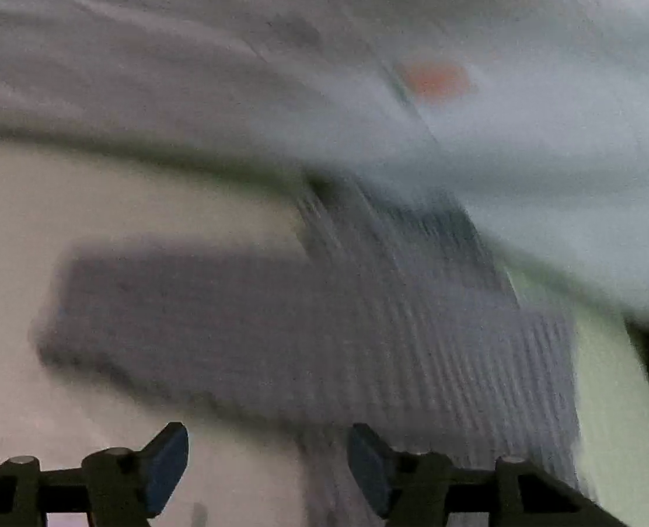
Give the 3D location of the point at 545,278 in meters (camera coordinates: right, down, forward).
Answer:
(0.317, 0.011, 0.568)

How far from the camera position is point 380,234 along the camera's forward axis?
0.370 m

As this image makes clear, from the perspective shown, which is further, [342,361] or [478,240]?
[478,240]

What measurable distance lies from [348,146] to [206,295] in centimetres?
20.6

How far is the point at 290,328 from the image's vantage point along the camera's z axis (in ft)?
0.826

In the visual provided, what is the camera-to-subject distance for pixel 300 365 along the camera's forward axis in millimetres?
240

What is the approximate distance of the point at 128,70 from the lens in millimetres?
311

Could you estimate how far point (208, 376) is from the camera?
0.222m

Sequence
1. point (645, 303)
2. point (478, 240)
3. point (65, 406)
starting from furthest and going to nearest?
point (645, 303) → point (478, 240) → point (65, 406)

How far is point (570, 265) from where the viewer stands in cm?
53.6

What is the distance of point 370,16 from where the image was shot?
0.305 metres

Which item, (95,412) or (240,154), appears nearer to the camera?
(95,412)

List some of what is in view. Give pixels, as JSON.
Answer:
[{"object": "blurred checked shirt", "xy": [385, 337]}]

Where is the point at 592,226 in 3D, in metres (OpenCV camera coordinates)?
(0.339, -0.059, 0.477)

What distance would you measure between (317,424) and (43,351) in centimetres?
15.8

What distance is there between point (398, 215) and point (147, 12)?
11.65 inches

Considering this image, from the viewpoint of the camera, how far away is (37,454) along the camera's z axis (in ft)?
0.557

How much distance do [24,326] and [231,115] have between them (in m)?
0.235
